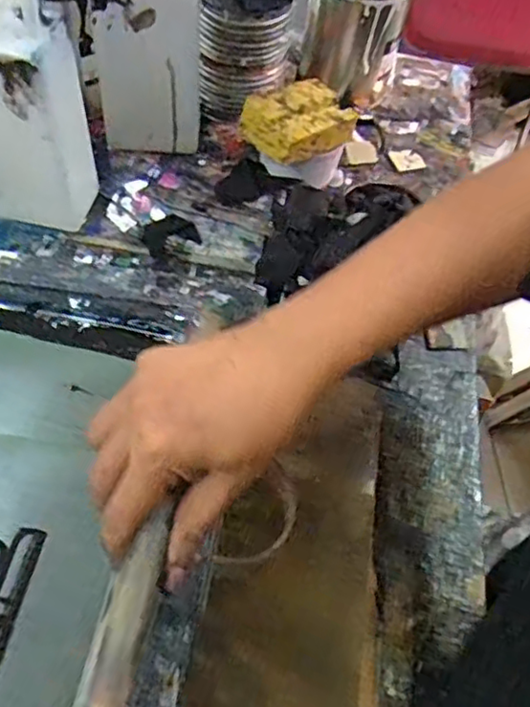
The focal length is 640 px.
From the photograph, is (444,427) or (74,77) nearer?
(74,77)

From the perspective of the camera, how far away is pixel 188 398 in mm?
339

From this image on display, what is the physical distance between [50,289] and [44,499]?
0.524ft

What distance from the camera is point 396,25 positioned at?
66.8 cm

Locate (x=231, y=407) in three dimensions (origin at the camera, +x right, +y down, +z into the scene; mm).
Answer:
(-18, 26, 333)

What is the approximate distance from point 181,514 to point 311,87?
0.44 m

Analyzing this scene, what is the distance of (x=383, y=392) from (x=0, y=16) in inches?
16.28

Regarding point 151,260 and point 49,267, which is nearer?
point 49,267

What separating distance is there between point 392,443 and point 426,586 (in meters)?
0.10

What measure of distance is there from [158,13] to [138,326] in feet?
0.89

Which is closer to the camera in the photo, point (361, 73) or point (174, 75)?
point (174, 75)

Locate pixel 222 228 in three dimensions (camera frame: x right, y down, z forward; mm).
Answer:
(-41, -121, 605)

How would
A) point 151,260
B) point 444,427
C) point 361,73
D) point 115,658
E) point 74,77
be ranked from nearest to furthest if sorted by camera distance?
point 115,658 → point 74,77 → point 444,427 → point 151,260 → point 361,73

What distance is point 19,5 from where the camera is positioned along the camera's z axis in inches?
16.25

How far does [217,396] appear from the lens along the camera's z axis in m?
0.34

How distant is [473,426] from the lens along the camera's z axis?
544 millimetres

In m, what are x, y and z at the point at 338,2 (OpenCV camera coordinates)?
(0.077, -0.369, 0.639)

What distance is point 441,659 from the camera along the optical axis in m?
0.45

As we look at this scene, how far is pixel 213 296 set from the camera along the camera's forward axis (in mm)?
496

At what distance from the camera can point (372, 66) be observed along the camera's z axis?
703 millimetres

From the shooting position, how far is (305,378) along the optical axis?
0.34 m

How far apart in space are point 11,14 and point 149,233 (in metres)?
0.22

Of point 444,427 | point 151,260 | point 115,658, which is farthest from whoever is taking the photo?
point 151,260
